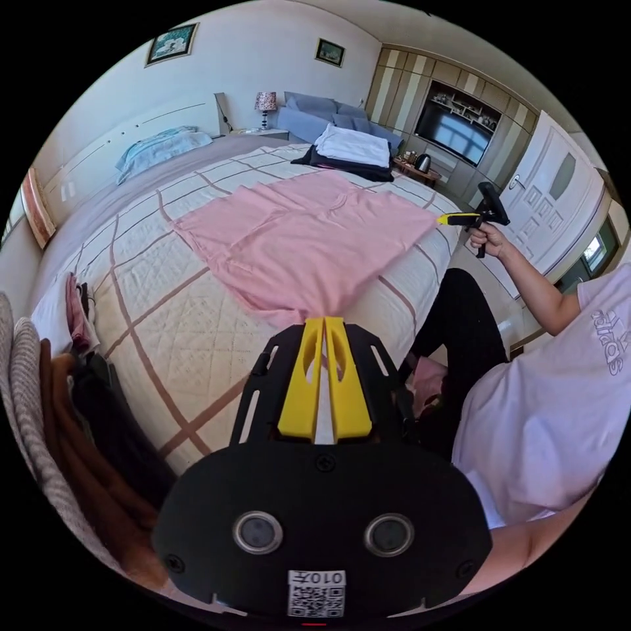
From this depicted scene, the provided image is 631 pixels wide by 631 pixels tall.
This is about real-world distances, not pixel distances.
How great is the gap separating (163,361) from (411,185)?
1052 millimetres

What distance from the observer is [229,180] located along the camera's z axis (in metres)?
0.48

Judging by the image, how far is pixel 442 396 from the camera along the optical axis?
433 millimetres

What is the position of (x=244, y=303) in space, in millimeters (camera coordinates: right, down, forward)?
(-108, -27, 260)

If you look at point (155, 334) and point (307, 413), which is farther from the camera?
point (155, 334)

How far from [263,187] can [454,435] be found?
2.644 ft

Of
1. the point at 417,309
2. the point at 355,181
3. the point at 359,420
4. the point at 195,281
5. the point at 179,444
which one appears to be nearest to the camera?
the point at 359,420

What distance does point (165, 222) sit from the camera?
1.130 feet

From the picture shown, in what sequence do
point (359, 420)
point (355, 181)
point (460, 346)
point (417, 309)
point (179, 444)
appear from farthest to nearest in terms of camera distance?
point (355, 181) > point (460, 346) > point (417, 309) > point (179, 444) > point (359, 420)

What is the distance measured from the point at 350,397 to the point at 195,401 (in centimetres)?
21.1

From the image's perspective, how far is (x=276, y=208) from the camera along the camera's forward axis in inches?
15.60

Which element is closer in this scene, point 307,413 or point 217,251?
point 307,413

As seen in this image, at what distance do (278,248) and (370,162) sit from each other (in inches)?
24.19

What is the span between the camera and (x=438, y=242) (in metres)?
0.46

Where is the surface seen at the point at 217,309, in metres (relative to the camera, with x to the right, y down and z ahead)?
(-0.149, -0.017, 0.249)

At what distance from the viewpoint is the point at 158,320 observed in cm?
22.6

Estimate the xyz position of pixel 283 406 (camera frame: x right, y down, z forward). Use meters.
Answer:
(-0.014, 0.034, 0.070)

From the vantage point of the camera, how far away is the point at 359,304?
0.29m

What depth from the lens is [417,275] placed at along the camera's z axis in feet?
1.19

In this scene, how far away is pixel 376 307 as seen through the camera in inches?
11.73

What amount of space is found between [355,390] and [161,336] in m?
0.28

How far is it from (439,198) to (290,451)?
1028 millimetres

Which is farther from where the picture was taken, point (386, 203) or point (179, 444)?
point (386, 203)
